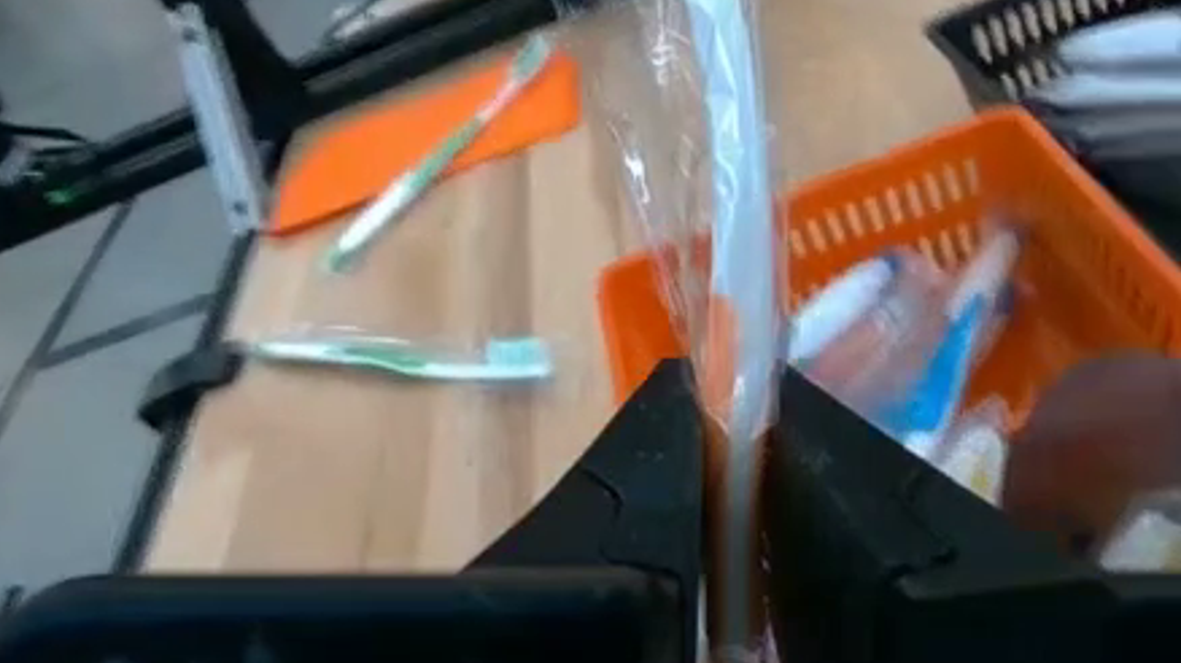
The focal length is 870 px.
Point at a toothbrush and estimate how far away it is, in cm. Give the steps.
Pixel: (532, 55)
Edges: (328, 269), (548, 42)
Apparent span = √((548 − 328)² + (269 − 42)²) = 316 px
True span ≈ 19.0 cm
Depth = focal length × true span ÷ apparent span = 870 × 19.0 ÷ 316 = 52.3 cm
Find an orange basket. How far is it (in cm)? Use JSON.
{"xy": [1106, 297], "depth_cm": 25.1}
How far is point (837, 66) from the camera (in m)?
0.433
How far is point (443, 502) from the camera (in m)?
0.330
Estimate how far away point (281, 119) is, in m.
0.609
